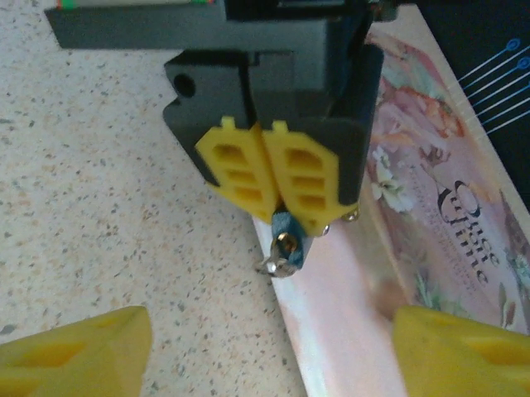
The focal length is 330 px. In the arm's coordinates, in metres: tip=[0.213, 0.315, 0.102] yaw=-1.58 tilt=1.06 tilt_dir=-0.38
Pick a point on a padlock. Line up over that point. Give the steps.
Padlock: at (286, 239)
Going straight down, the gripper lands at: (171, 344)
Gap right in the image ≈ 0.009 m
Gap up in the image ≈ 0.028 m
Image right, in the arm's axes = (cos(yaw), sin(yaw)) = (cos(-1.58), sin(-1.58)) = (-0.009, -1.000)
Image up, in the arm's axes = (-sin(yaw), cos(yaw)) = (1.000, -0.009)
Move = gap right × image right + gap up × image up = 0.009 × (-0.009, -1.000) + 0.028 × (1.000, -0.009) = (0.028, -0.009) m
New position = tip + move = (0.213, 0.315) + (0.028, -0.009) = (0.241, 0.306) m
Distance to move = √(0.028² + (-0.009)²) = 0.029 m
Lined up already (within 0.02 m)? 0.029 ≥ 0.02, so no
